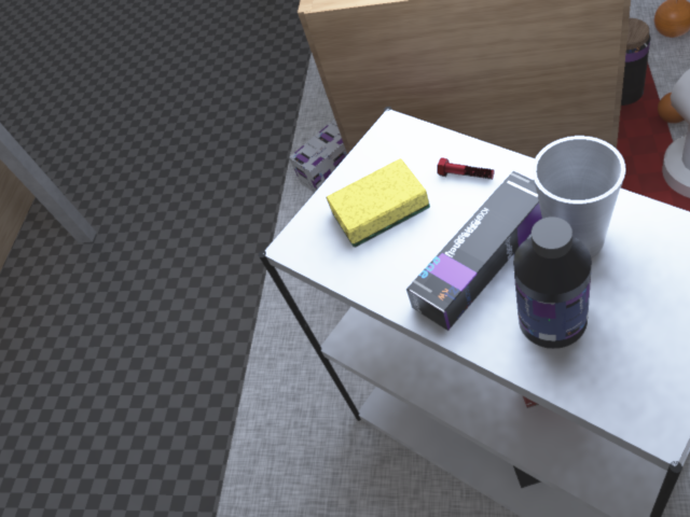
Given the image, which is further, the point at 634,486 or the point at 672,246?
the point at 634,486

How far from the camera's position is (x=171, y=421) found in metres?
2.025

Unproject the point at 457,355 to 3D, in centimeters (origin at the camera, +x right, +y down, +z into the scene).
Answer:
(10.2, 8.8, 62.5)

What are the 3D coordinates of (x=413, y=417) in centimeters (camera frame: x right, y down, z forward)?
(10.5, 24.4, 106.2)

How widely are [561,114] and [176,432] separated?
1.454 metres

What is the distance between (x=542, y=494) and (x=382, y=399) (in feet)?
0.918

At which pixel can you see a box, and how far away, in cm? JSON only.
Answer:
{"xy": [477, 252], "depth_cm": 63.8}

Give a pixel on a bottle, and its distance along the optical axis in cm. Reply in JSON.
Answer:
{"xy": [552, 284], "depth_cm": 52.8}

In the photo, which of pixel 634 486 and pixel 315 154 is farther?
pixel 315 154

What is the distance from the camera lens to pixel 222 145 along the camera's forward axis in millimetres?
2661

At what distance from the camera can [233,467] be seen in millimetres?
1108

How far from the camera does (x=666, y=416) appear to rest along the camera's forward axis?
0.544 meters

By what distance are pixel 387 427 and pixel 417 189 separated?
48.4 centimetres

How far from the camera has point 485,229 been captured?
65.0cm

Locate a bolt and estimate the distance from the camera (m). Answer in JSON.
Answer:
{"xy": [463, 169], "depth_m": 0.728}

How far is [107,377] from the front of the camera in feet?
7.122

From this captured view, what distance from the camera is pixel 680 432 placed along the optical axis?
1.754 ft

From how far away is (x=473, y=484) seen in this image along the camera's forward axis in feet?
3.218

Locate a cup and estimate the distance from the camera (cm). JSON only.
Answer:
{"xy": [580, 180], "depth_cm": 63.4}

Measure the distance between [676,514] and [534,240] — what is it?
0.608 metres
